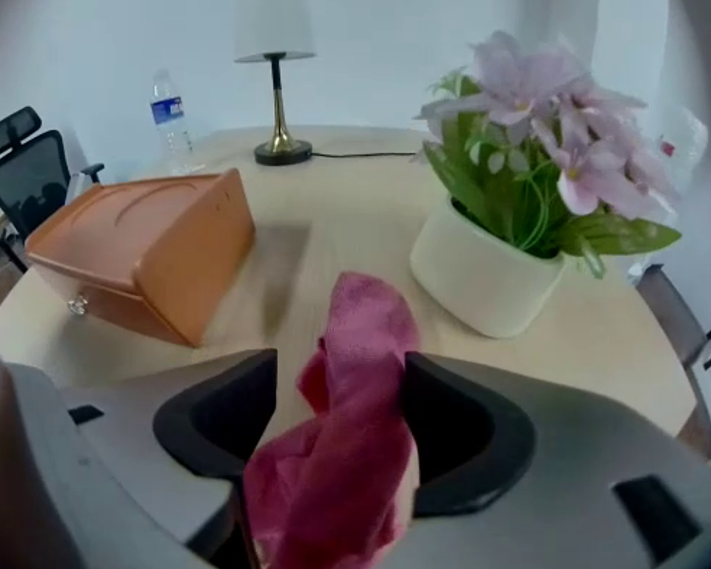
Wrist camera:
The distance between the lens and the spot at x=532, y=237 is 11.5 cm.
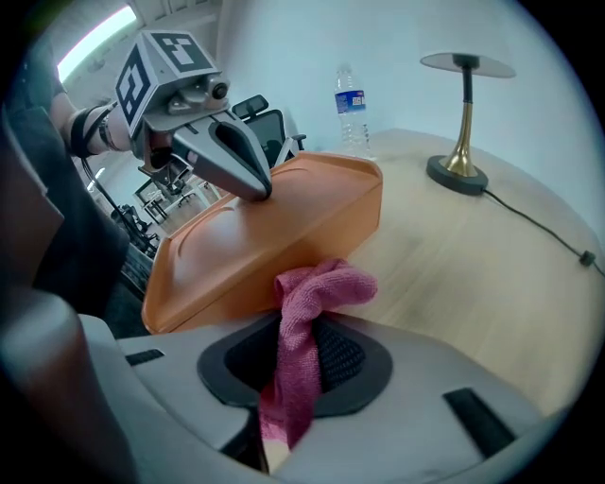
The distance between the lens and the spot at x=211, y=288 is 8.3 cm.
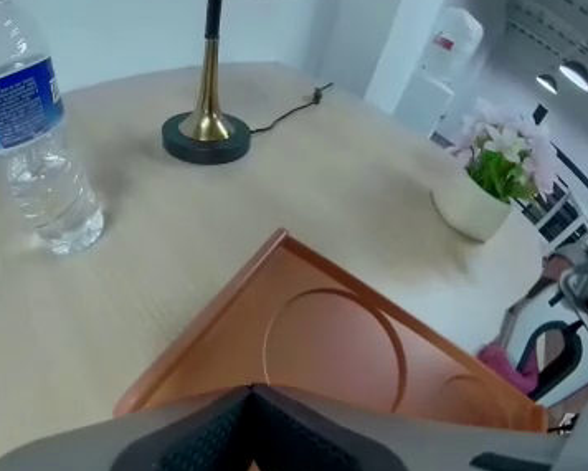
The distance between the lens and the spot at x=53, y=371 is 11.2 cm.
